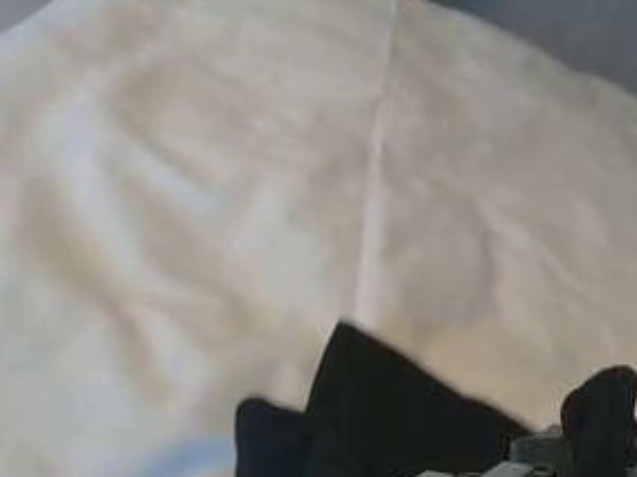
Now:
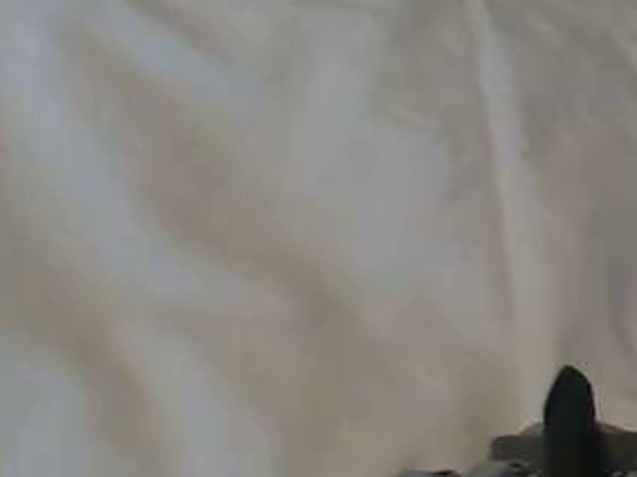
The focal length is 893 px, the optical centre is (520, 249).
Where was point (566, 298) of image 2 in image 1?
[385, 329]
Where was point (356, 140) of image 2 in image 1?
[275, 236]
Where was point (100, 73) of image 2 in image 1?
[126, 185]
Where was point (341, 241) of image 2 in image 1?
[255, 284]
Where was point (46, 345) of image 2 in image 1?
[91, 304]
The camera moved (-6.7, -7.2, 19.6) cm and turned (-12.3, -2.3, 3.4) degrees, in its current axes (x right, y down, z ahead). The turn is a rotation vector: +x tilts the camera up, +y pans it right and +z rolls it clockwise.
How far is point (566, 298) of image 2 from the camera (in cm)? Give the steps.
In image 1: (385, 329)
Lens distortion: small
Corrected for the turn = (385, 329) rotated by (12.3, 2.3, -3.4) degrees = (420, 143)
Disparity in y = 143 - 298 = -155 px
Pixels from centre = 143 - 249 = -106 px
Depth = (focal length * move down - pixels from centre * move ahead) / disparity = (893 * (-7.2) - (-106) * 19.6) / (-155) = (-6429.6 - (-2077.6)) / (-155) = -4352 / (-155) = 28.1 cm
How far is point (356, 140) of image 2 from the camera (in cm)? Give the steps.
In image 1: (275, 236)
Lens distortion: small
Corrected for the turn = (275, 236) rotated by (12.3, 2.3, -3.4) degrees = (302, 56)
Disparity in y = 56 - 140 = -84 px
Pixels from centre = 56 - 249 = -193 px
Depth = (focal length * move down - pixels from centre * move ahead) / disparity = (893 * (-7.2) - (-193) * 19.6) / (-84) = (-6429.6 - (-3782.8)) / (-84) = -2646.8 / (-84) = 31.5 cm
